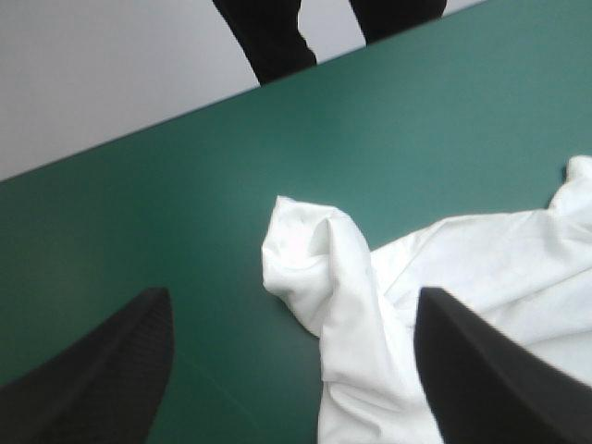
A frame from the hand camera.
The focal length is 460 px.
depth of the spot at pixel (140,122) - 54.3 inches
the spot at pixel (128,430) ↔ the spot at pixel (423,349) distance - 2.7 inches
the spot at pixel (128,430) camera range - 3.6 inches
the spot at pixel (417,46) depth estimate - 20.0 inches
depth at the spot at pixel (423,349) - 4.4 inches
